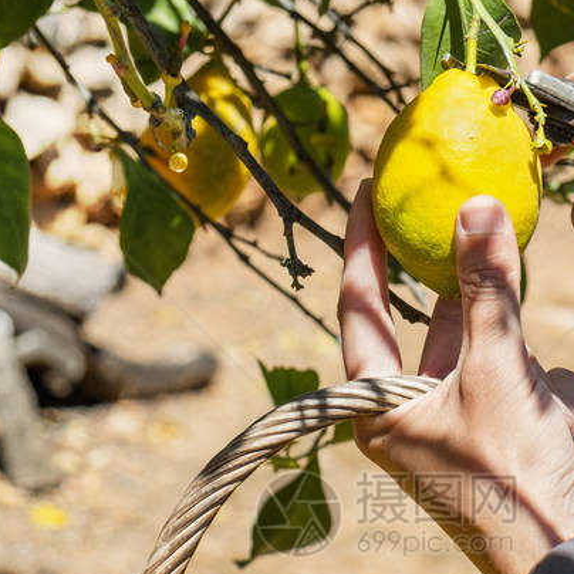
The depth of the lemon on branch @ (451, 172) is 93 cm.
The spot at pixel (412, 138) appears at a camera distance of 93 cm.
Looking through the camera, the spot at pixel (233, 321) is about 376 cm away.
In the depth comparison of the spot at pixel (212, 168) and the spot at pixel (158, 411), the closer one is the spot at pixel (212, 168).
The vector from the spot at pixel (212, 168) to the spot at pixel (412, 138) has a length of 24 cm.
The spot at pixel (233, 321) and the lemon on branch @ (451, 172) are 286 cm apart.
